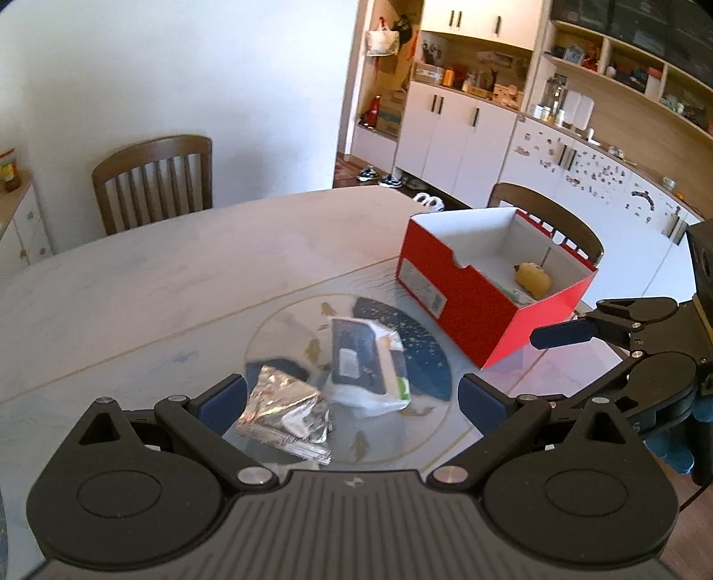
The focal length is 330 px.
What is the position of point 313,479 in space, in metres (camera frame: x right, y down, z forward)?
(-0.008, 0.036, 0.059)

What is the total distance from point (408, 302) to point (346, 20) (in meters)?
1.254

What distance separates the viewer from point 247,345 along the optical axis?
1.255 ft

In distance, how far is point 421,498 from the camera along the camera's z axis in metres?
0.053

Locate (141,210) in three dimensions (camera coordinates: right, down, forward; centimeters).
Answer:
(-74.7, -31.4, 98.9)

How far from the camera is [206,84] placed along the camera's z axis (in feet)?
2.975

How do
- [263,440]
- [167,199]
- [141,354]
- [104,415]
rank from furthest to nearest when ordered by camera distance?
1. [167,199]
2. [141,354]
3. [263,440]
4. [104,415]

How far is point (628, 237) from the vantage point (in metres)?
1.402

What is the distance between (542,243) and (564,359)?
226 mm

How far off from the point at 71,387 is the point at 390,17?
3.413 m

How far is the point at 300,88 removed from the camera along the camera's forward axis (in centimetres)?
112.9

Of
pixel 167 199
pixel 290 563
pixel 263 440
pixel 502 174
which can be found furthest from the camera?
pixel 502 174

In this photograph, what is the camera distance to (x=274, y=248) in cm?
53.8

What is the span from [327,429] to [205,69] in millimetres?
1174

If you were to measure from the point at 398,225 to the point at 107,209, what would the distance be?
91.0 cm

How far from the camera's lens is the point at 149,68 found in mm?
740

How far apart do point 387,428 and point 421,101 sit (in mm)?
2597

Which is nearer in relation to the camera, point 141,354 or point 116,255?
point 141,354

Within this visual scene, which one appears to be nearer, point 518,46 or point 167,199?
point 167,199

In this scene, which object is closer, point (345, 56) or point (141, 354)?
point (141, 354)

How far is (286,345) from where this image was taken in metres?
0.391

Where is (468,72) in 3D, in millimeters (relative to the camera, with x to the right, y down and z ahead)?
(924, -1808, 2107)

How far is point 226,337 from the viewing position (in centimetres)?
38.5
